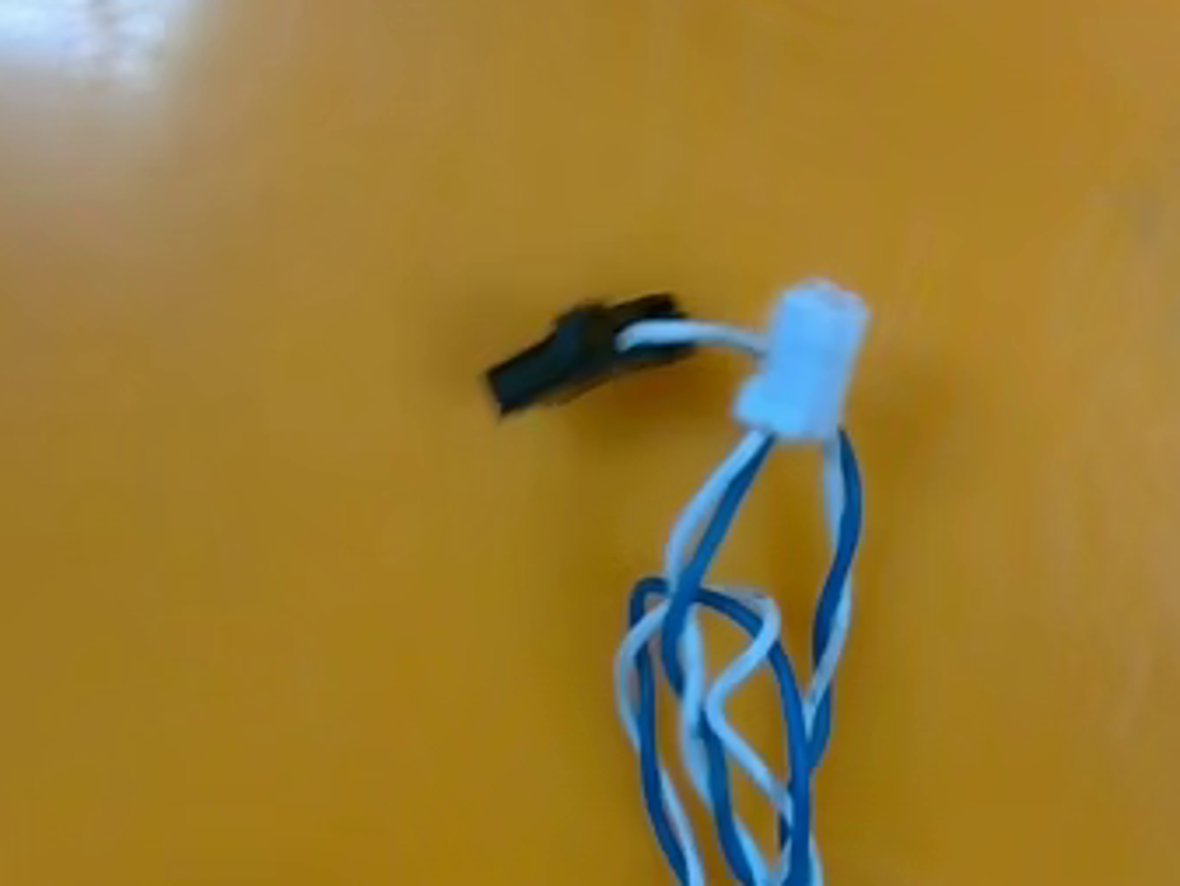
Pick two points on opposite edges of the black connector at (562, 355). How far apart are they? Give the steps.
True span ≈ 1.4 cm
Edge pixels: (489, 382), (680, 313)
Span in the image = sqrt((680 - 489)^2 + (382 - 313)^2) = 203 px
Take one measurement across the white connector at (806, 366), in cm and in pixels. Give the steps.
True span ≈ 1.1 cm
Edge pixels: (779, 435), (837, 288)
Span in the image = sqrt((837 - 779)^2 + (435 - 288)^2) = 158 px
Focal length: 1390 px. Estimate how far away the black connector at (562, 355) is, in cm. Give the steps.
Distance from the camera = focal length * true span / span in the image = 1390 * 1.4 / 203 = 9.6 cm
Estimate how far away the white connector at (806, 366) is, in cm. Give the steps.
Distance from the camera = focal length * true span / span in the image = 1390 * 1.1 / 158 = 9.7 cm
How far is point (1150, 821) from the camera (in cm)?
10.7
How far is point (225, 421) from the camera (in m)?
0.10
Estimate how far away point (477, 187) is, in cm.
9.6
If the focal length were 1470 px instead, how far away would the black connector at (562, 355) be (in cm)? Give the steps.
Distance from the camera = focal length * true span / span in the image = 1470 * 1.4 / 203 = 10.1 cm
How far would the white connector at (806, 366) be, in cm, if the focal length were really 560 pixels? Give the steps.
Distance from the camera = focal length * true span / span in the image = 560 * 1.1 / 158 = 3.9 cm
